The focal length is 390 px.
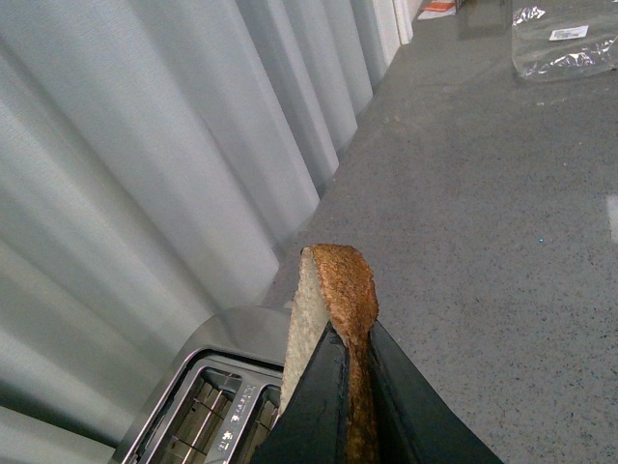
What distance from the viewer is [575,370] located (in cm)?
34.7

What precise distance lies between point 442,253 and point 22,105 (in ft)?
1.496

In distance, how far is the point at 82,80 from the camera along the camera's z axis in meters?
0.340

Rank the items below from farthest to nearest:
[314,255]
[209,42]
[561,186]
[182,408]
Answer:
1. [561,186]
2. [209,42]
3. [182,408]
4. [314,255]

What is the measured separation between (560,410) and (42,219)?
1.548 ft

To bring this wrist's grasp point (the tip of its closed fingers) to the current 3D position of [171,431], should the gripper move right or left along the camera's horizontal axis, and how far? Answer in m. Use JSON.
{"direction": "left", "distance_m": 0.098}

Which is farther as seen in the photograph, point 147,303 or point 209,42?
point 209,42

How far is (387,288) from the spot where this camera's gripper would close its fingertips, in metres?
0.398

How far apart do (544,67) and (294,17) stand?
45.1cm

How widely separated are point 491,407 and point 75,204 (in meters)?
0.413

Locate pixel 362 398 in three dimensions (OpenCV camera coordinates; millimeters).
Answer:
(11, 34, 81)

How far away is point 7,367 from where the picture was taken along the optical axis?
284 millimetres

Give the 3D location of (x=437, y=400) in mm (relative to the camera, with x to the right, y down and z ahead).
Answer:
(24, 30, 70)

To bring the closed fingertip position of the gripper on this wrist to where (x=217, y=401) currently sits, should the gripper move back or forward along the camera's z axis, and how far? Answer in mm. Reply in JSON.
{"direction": "forward", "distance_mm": 159}

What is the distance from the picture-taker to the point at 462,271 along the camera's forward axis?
462 mm

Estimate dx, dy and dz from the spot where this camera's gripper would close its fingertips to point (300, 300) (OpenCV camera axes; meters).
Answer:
(-0.011, -0.003, 0.016)

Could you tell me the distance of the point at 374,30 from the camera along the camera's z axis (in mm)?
842

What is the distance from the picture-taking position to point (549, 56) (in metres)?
0.688

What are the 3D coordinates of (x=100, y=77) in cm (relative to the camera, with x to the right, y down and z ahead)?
(-19.0, -14.4, 34.6)

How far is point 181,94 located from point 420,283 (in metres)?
0.346

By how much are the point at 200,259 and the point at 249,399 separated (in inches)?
10.78

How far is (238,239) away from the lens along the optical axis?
503 mm

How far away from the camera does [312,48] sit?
63.2 centimetres

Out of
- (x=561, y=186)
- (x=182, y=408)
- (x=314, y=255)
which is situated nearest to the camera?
(x=314, y=255)

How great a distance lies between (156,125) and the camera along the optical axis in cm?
38.9

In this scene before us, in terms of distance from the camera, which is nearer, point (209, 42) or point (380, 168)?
point (209, 42)

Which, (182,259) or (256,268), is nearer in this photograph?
(182,259)
